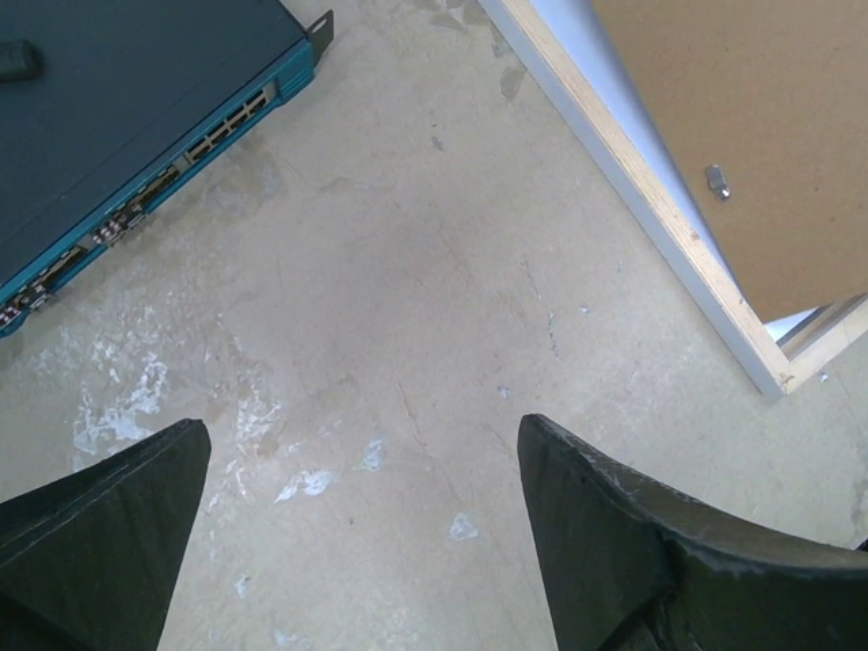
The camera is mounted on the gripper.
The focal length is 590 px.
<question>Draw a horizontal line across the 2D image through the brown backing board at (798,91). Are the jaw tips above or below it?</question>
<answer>below</answer>
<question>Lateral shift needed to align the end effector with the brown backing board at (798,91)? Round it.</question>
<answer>right by 9 in</answer>
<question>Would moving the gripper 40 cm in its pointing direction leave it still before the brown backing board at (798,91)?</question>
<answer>no</answer>
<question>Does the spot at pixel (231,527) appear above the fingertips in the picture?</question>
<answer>no</answer>
